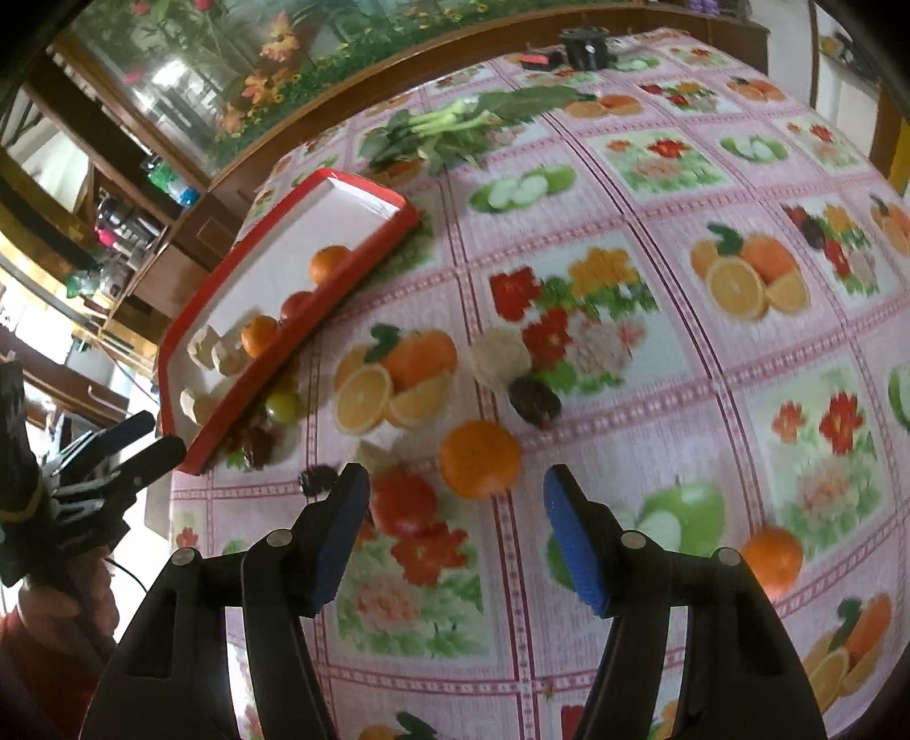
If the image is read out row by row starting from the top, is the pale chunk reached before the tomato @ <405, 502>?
yes

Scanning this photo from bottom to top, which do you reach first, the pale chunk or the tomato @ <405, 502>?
the tomato

